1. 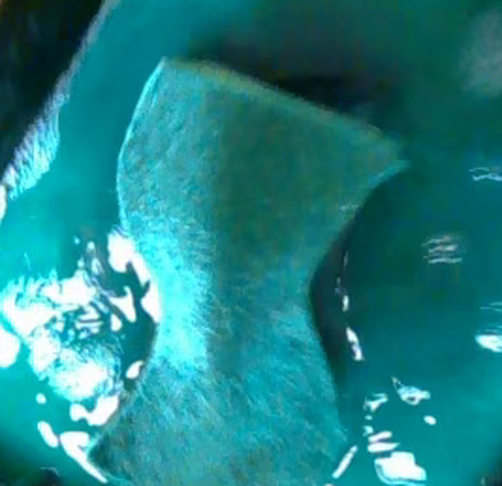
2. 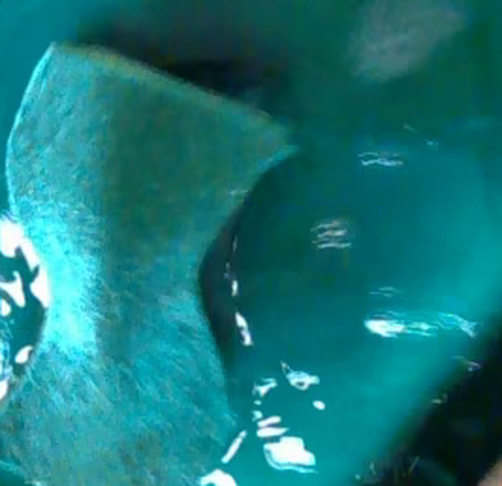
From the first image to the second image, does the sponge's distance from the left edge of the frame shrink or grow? shrink
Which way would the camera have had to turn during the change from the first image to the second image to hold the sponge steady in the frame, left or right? left
